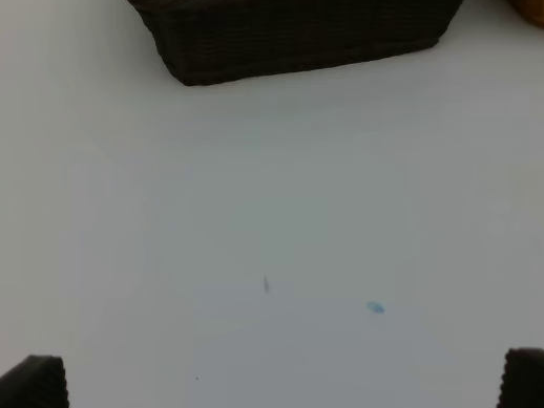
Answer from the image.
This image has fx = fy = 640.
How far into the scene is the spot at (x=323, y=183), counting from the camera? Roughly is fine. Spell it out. Fifty centimetres
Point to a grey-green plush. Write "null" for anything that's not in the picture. null
